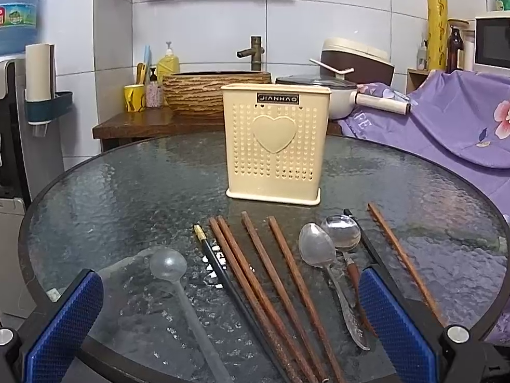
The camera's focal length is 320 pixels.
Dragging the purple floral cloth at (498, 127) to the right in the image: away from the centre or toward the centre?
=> away from the centre
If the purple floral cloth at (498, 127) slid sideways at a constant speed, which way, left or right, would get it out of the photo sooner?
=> right
